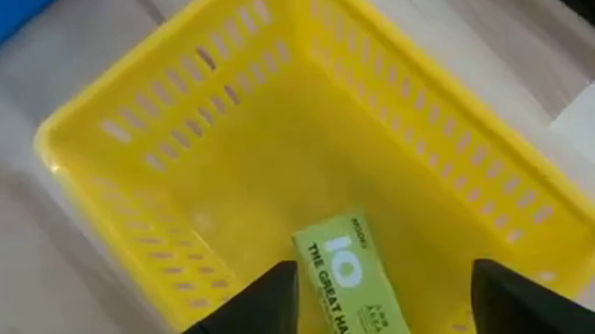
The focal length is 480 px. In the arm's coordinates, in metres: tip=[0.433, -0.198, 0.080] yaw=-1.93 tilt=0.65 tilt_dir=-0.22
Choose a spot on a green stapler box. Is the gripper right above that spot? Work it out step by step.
Green stapler box: at (354, 305)
Spot straight below the gripper: (400, 310)
Offset right in the image ≈ -0.017 m
Offset up in the image ≈ 0.002 m
Image right, in the arm's axes = (cos(yaw), sin(yaw)) = (cos(-1.93), sin(-1.93)) = (-0.352, -0.936)
Image up, in the arm's axes = (-sin(yaw), cos(yaw)) = (0.936, -0.352)
Move = offset right × image right + offset up × image up = -0.017 × (-0.352, -0.936) + 0.002 × (0.936, -0.352) = (0.008, 0.015) m
New position = tip + move = (0.433, -0.198) + (0.008, 0.015) = (0.441, -0.183) m
Distance to move = √(0.008² + 0.015²) = 0.017 m
Lined up (within 0.02 m)? 0.017 < 0.02, so yes
